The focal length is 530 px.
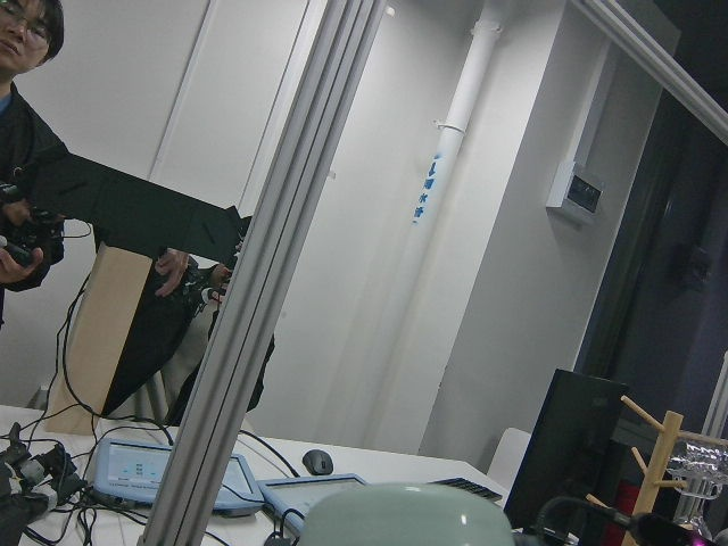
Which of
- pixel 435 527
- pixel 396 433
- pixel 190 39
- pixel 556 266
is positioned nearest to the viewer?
pixel 435 527

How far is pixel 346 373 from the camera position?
3.030m

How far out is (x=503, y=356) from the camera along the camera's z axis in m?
2.750

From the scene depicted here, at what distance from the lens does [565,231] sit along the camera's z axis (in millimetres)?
2850

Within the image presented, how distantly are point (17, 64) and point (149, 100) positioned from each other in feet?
3.931

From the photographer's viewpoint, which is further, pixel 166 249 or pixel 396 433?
pixel 396 433

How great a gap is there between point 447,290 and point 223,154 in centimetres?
128.7

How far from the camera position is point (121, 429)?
1.182m

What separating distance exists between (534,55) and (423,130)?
28.73 inches

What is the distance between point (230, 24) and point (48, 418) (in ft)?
6.678

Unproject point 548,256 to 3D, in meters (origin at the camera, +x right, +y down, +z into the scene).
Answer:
(0.978, -0.104, 2.810)

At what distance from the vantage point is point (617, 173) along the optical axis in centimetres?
300.8

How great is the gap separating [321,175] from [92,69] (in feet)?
6.878

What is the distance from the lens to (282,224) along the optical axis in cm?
61.2

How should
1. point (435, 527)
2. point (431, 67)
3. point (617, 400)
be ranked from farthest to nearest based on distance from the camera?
point (431, 67) > point (617, 400) > point (435, 527)

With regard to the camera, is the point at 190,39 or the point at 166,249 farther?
the point at 190,39

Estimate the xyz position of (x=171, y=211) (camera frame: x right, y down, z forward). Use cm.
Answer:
(-41.3, -13.9, 113.2)

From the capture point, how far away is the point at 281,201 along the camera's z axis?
24.00 inches

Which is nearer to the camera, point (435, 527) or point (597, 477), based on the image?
point (435, 527)

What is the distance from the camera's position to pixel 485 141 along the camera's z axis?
273.1cm

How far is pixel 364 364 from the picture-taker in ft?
9.340

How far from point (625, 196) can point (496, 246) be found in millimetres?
1057

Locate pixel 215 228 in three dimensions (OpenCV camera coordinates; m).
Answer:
(-0.334, -0.108, 1.188)
